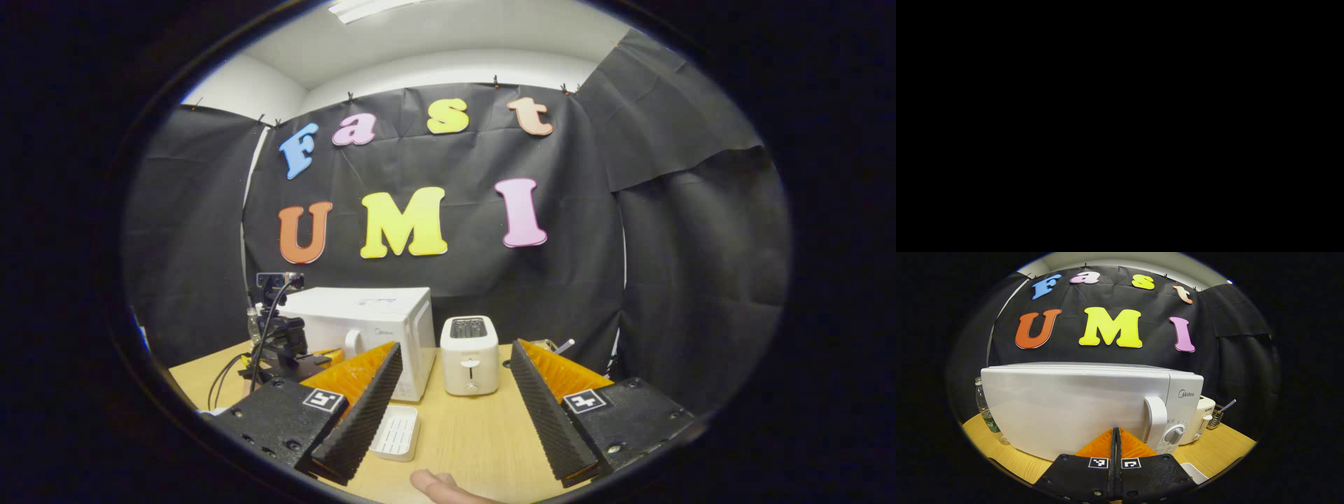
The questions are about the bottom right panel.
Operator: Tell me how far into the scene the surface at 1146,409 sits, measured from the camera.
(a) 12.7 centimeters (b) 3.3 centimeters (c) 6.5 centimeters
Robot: (a)
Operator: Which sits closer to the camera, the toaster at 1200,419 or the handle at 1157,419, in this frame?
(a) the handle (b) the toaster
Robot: (a)
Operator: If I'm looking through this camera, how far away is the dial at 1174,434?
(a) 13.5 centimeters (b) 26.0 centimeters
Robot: (a)
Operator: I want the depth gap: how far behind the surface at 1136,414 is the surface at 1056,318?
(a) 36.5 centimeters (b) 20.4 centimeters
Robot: (a)
